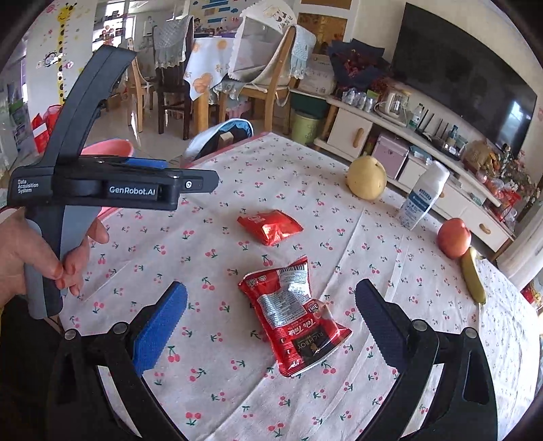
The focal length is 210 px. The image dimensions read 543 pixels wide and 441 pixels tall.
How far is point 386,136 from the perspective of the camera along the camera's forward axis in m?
1.110

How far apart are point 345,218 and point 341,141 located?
3.840 ft

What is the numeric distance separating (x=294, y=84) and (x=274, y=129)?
17.79 inches

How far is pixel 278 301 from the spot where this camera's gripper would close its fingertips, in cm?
8.3

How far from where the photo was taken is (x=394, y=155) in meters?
1.107

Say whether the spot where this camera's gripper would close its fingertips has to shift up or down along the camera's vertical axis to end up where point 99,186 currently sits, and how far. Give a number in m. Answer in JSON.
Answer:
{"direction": "up", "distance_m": 0.057}

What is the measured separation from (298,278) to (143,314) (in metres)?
0.163

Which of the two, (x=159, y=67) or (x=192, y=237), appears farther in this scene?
(x=159, y=67)

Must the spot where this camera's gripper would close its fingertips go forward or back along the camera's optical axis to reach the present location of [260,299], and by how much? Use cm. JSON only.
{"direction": "forward", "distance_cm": 7.1}

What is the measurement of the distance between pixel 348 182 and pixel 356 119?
1.045 meters

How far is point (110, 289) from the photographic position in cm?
17.9

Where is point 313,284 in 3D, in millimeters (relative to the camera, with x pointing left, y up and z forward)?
(-47, -71, 236)

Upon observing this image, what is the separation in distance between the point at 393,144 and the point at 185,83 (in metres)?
1.398

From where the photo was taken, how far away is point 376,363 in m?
0.171

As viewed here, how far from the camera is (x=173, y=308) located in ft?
0.287

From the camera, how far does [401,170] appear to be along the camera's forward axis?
115.3cm

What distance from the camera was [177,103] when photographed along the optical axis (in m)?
1.447

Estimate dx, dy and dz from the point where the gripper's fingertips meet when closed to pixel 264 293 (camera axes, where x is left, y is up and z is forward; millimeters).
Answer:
(9, -34, 77)

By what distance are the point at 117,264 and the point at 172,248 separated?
7.7cm

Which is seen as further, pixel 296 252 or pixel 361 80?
pixel 361 80

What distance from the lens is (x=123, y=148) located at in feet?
1.073

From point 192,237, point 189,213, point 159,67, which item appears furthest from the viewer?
point 159,67

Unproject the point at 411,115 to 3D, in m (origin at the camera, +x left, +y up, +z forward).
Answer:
(-0.980, 0.772, 1.083)

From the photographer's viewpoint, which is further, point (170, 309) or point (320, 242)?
point (320, 242)

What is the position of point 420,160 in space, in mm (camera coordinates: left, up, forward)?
(-957, 417, 1064)

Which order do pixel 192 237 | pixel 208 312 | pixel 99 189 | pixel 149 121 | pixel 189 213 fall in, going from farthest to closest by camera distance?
pixel 149 121 → pixel 189 213 → pixel 192 237 → pixel 208 312 → pixel 99 189

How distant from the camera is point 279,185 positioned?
1.182 ft
